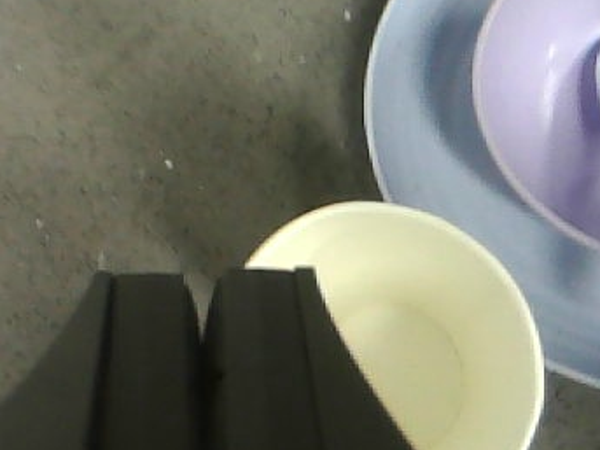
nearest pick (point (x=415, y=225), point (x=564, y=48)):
point (x=415, y=225)
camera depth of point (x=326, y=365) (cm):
9
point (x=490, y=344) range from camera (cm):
27
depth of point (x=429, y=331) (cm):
30
